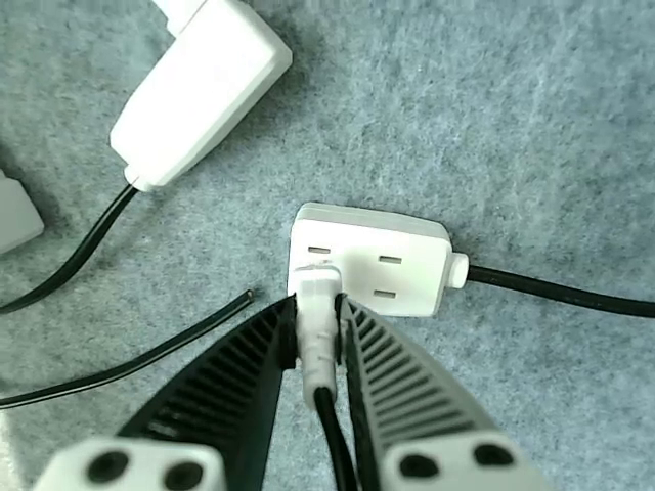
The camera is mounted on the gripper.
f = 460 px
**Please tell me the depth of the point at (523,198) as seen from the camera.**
15.0 cm.

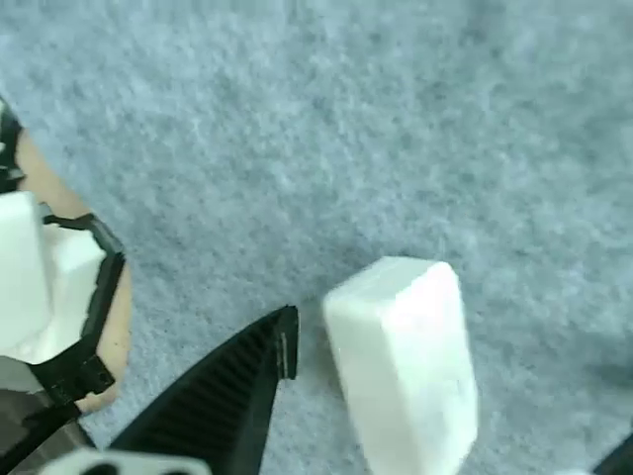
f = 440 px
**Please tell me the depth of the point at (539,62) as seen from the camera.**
9.5 cm.

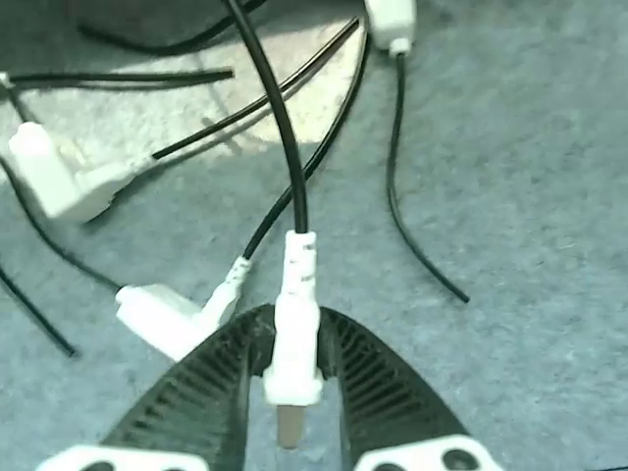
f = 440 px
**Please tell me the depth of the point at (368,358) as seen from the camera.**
10.6 cm.

